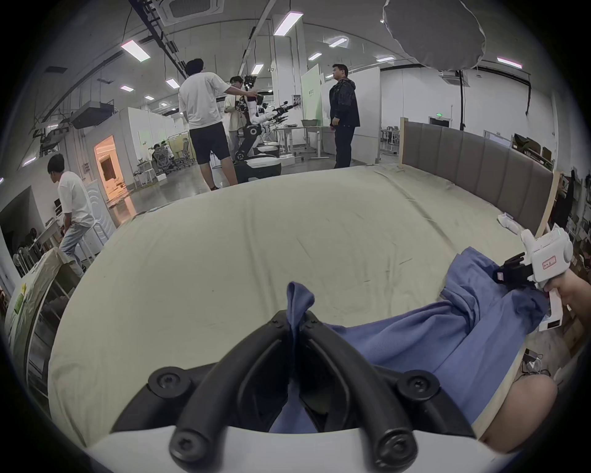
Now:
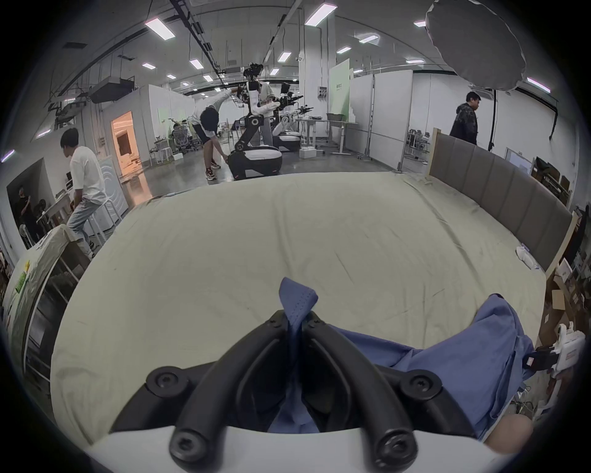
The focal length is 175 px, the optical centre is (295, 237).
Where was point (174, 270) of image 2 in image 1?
[154, 269]
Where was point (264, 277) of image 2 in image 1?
[229, 264]
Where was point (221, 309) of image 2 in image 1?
[190, 293]
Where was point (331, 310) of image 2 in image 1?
[288, 284]
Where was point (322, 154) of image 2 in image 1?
[301, 161]
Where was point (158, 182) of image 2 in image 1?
[144, 204]
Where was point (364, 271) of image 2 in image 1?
[323, 249]
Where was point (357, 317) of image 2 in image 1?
[314, 289]
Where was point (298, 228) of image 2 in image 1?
[263, 222]
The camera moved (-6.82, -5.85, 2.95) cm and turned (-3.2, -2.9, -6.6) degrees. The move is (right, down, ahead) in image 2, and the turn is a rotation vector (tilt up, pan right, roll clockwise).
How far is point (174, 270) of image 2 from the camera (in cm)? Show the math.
Same point in image 1: (154, 269)
Lens distortion: too large to triangulate
Depth by eye ≈ 34.8 cm
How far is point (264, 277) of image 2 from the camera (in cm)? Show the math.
Same point in image 1: (229, 264)
Lens distortion: small
Corrected for the turn = (229, 264) rotated by (3.2, 2.9, 6.6) degrees = (237, 247)
Parallax in y = 247 - 277 = -30 px
Pixels from centre = 247 - 237 = 10 px
Depth = (focal length * move down - pixels from centre * move ahead) / parallax = (175 * (-5.85) - 10 * 2.95) / (-30) = (-1023.75 - 29.5) / (-30) = -1053.25 / (-30) = 35.1 cm
